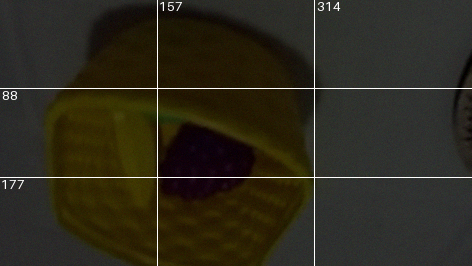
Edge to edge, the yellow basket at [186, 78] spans 18 cm.
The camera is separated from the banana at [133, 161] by 44 cm.
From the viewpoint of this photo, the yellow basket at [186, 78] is 31 cm away.
